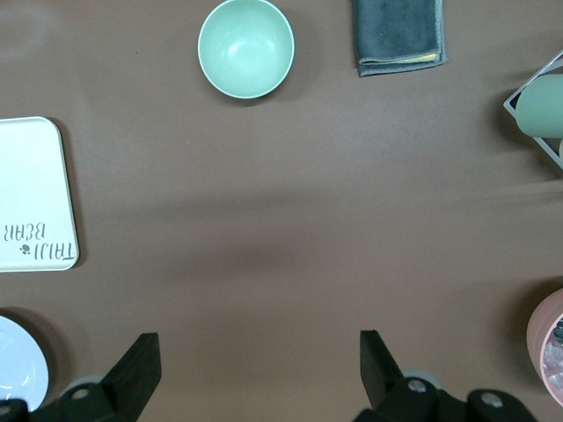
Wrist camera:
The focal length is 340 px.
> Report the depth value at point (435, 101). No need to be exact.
The depth is 50 centimetres.
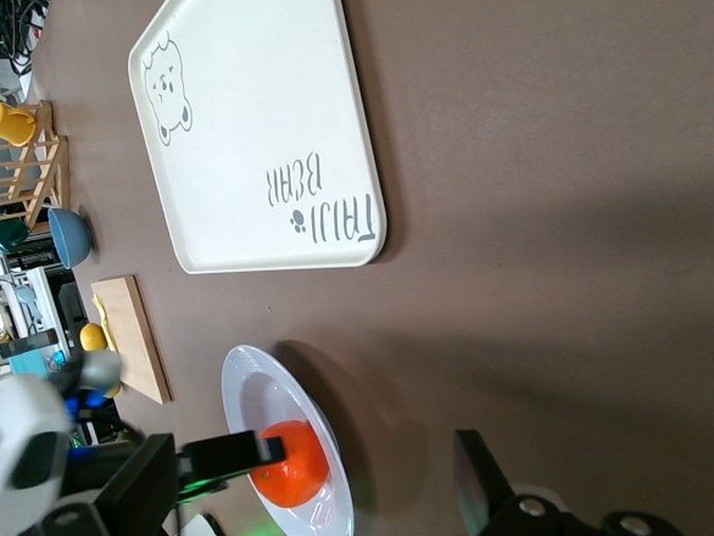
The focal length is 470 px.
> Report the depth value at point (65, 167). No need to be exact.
The depth is 100 centimetres.
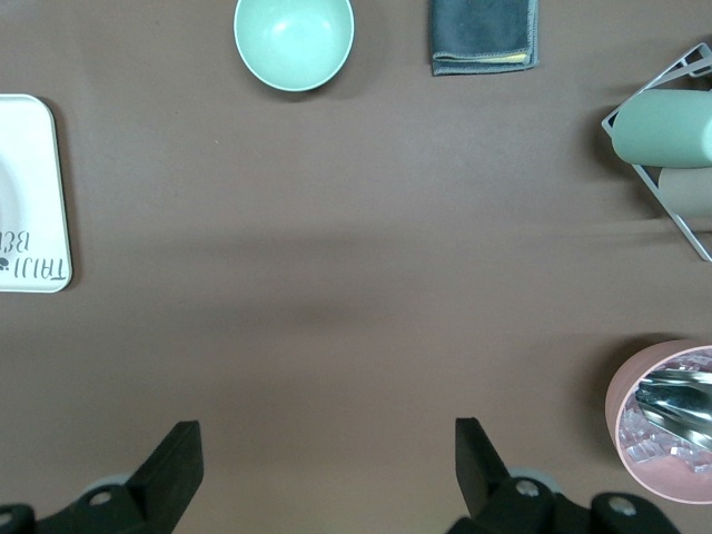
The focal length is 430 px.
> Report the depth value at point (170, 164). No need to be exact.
The depth is 57 centimetres.
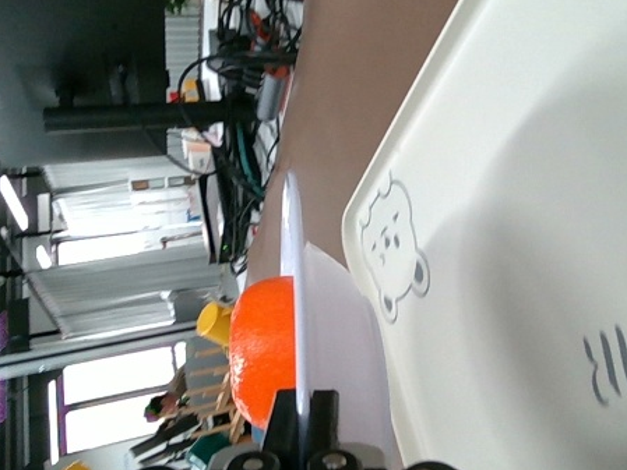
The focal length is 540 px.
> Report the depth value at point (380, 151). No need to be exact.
The depth is 40 centimetres.
